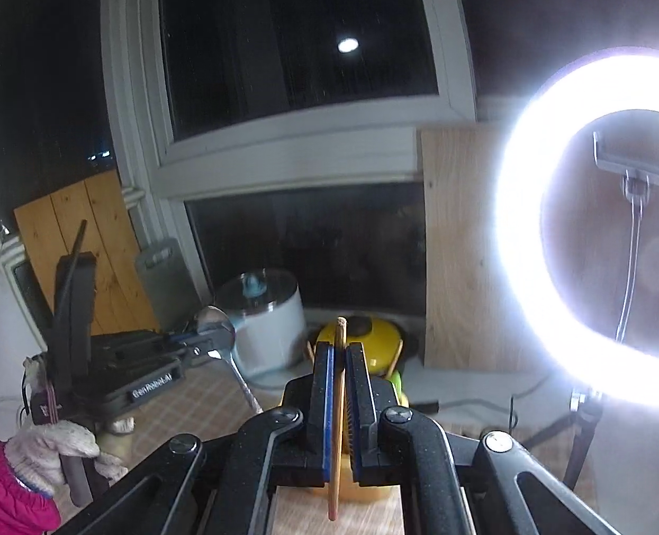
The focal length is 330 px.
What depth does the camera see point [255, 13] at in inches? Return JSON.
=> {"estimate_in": 19.4}
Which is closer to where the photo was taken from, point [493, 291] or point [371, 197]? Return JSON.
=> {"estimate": "point [493, 291]"}
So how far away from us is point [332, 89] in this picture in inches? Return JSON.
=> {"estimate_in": 20.5}
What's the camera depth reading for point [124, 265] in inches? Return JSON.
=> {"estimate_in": 25.8}
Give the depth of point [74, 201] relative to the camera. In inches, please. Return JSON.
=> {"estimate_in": 20.6}
